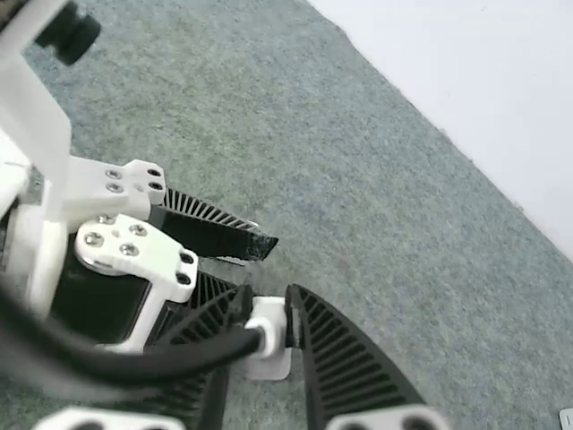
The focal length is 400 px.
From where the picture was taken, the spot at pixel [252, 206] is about 31.6cm away.
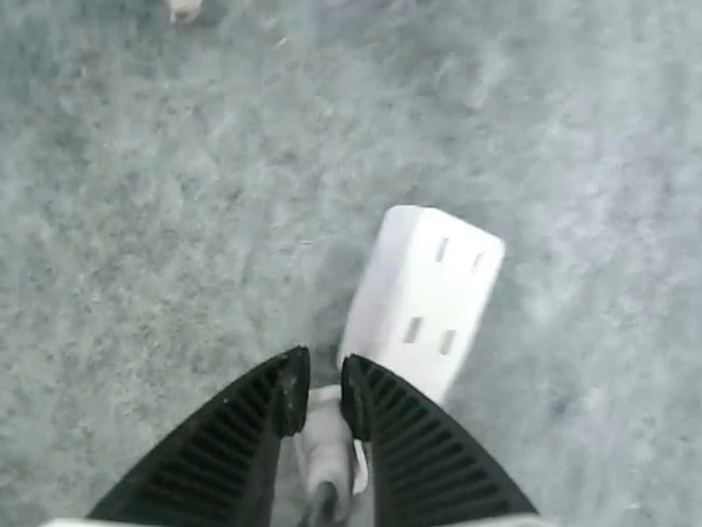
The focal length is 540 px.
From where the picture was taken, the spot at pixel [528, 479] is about 19.4cm away.
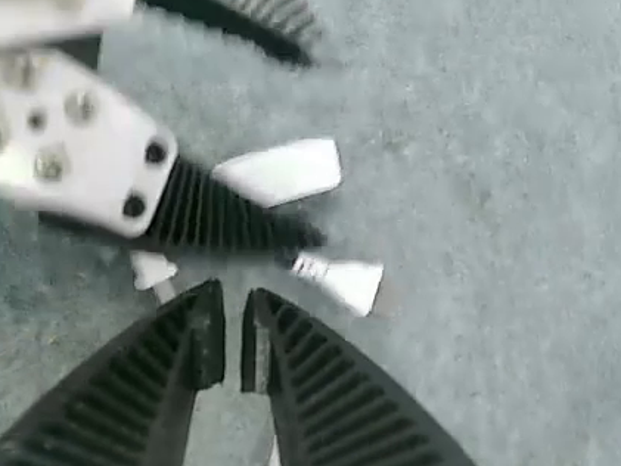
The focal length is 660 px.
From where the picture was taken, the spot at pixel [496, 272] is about 33.7cm away.
